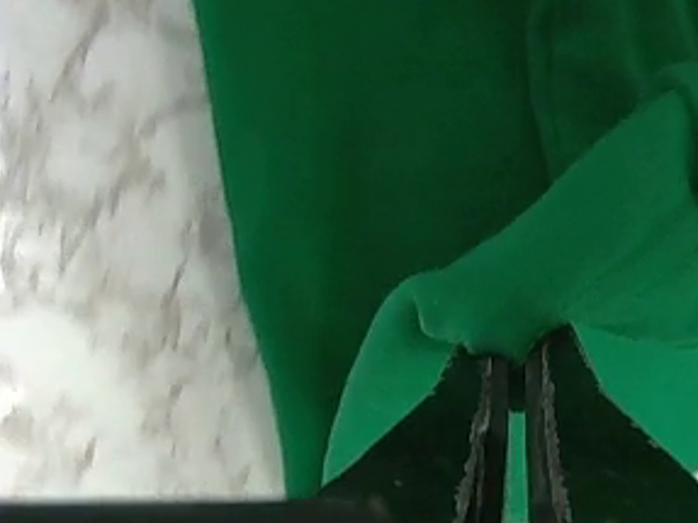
[request] What's the depth of the point at x=302, y=139 in this frame? Use a full sentence.
[reply] The point at x=302, y=139 sits 22.7 centimetres from the camera.
[request] Give me the range from the camera to the point at x=545, y=419. Use a full sentence.
[reply] The distance from the camera to the point at x=545, y=419 is 9.8 centimetres.
[request] how far the point at x=302, y=139 from the point at x=380, y=261
Reply in plain English.
[reply] Straight-line distance, the point at x=302, y=139 to the point at x=380, y=261: 3.7 centimetres.
[request] Tell me the distance from the viewpoint to the point at x=324, y=290. Use a full sentence.
[reply] Looking through the camera, the point at x=324, y=290 is about 24.2 centimetres away.
[request] Can you tell if the point at x=25, y=315 is more than 10 centimetres away from the camera? True or false?
[reply] True.
[request] Is the point at x=553, y=81 further back in the scene than the point at x=451, y=387? True or false?
[reply] True.
[request] Estimate depth: the point at x=380, y=261. Use a full sentence.
[reply] From the look of it, the point at x=380, y=261 is 24.1 centimetres from the camera.
